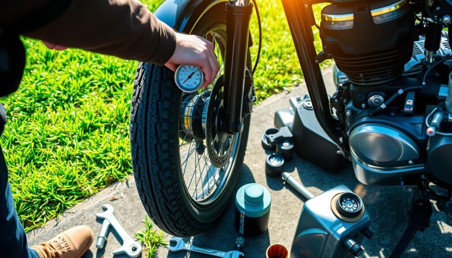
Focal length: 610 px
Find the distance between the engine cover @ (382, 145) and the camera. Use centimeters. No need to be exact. Depth: 147 cm.
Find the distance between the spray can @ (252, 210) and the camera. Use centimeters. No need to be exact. Depth: 171 cm.
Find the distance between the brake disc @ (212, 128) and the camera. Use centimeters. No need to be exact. Depth: 164 cm.
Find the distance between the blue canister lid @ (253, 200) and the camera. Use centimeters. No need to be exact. Depth: 170 cm.
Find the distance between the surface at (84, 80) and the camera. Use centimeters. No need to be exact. Depth: 242 cm.
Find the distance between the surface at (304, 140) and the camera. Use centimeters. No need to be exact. Depth: 201 cm.
